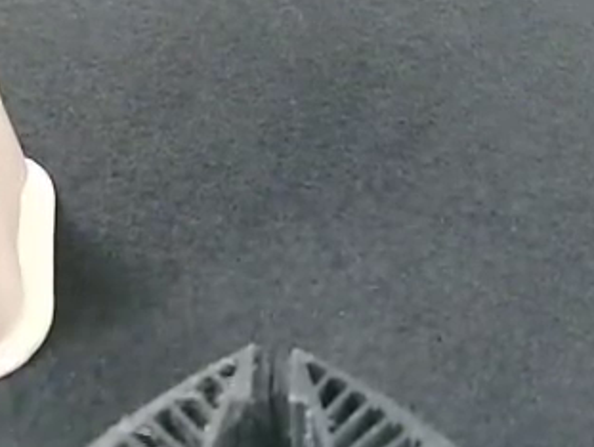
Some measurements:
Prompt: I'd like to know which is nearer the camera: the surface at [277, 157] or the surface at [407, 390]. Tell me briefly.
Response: Going with the surface at [407, 390].

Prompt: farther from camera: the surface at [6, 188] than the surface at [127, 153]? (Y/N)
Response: N

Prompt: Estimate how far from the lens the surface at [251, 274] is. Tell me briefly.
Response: Depth: 22.4 cm.

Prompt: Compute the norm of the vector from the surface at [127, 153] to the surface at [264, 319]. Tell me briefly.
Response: About 7.0 cm.

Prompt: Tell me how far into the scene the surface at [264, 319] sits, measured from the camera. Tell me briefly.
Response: Approximately 21.5 cm.

